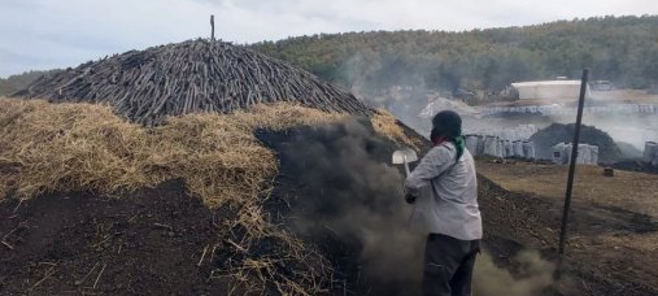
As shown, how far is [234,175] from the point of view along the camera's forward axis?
17.5ft

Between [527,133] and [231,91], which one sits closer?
[231,91]

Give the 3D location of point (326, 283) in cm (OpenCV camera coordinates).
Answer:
(-2, 109, 466)

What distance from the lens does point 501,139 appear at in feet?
62.3

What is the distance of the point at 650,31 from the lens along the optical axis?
41853 millimetres

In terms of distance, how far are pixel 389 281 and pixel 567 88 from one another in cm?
2765

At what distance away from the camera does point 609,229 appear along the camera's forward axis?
854cm

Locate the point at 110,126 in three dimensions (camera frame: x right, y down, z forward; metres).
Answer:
(-2.19, -0.21, 5.79)

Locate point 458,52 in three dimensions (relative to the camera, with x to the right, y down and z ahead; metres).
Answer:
(8.44, -6.21, 38.75)

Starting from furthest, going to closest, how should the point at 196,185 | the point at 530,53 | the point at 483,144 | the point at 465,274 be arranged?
the point at 530,53
the point at 483,144
the point at 196,185
the point at 465,274

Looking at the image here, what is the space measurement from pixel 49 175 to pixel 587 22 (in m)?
50.9

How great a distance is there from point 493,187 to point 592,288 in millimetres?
2932

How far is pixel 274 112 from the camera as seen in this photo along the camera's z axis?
20.9 ft

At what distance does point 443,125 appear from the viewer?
426 centimetres

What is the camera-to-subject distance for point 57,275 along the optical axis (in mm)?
4435

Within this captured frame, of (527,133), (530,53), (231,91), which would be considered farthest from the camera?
(530,53)

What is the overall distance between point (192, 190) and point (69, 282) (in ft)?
4.17

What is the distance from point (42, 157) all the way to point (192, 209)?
165cm

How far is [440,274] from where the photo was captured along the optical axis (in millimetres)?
4152

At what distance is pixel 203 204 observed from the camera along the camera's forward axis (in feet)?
16.5

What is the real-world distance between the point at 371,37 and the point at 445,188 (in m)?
42.5

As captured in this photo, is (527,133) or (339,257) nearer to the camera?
(339,257)
